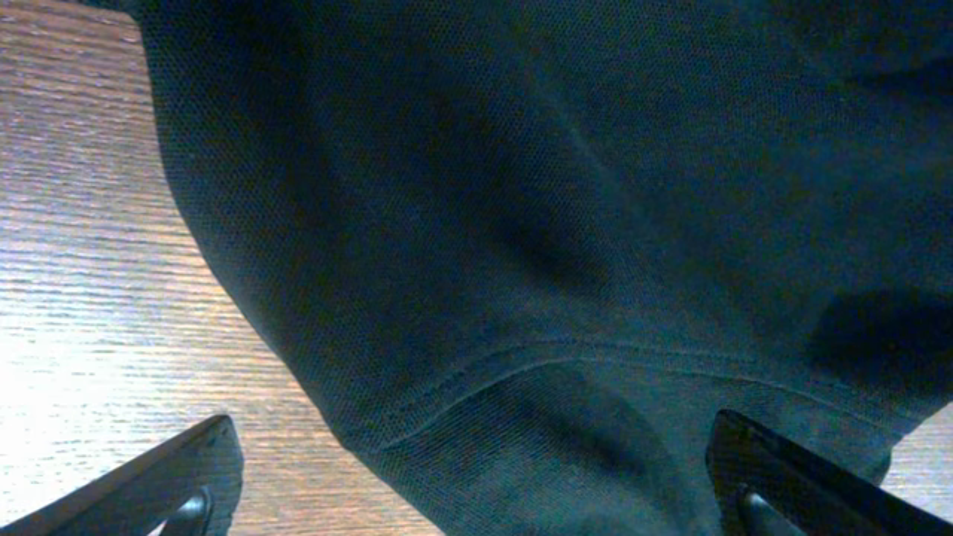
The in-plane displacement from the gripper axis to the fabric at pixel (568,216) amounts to 2.4 centimetres right and 2.9 centimetres up.
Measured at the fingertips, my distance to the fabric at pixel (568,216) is 6.1 centimetres.
